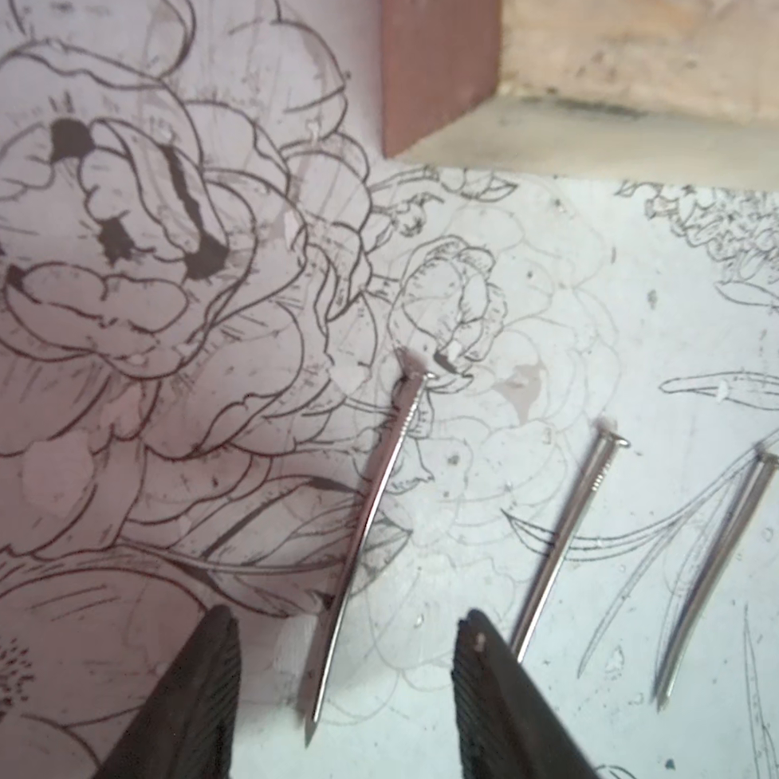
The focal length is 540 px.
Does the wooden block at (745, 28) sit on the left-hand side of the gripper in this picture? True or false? False
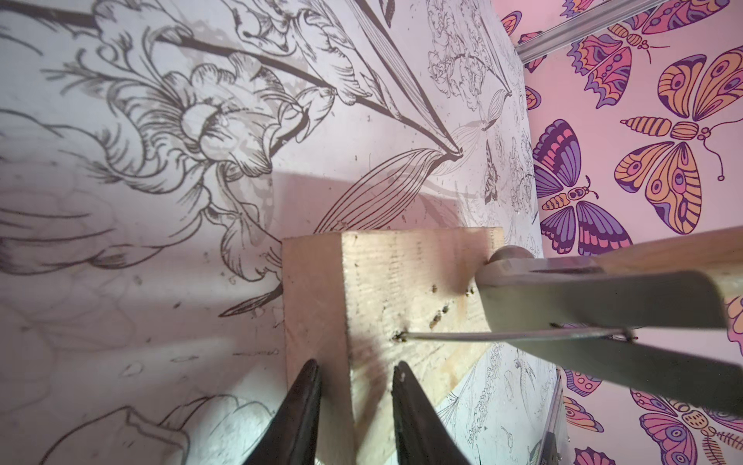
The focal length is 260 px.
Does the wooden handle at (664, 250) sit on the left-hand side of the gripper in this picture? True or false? False
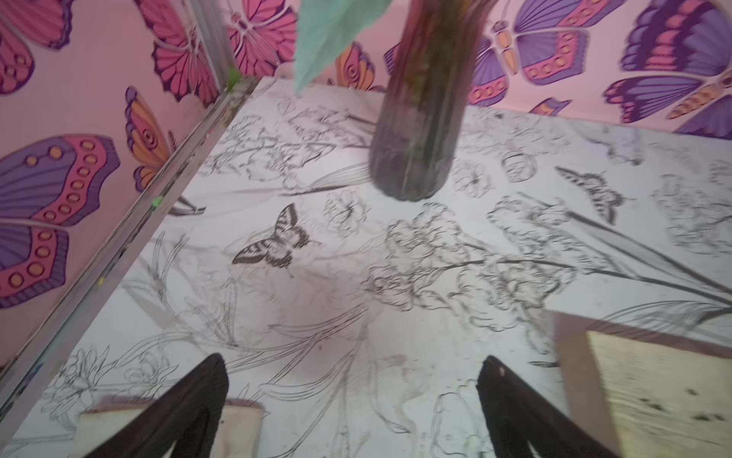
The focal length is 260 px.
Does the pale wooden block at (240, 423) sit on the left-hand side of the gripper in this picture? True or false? True
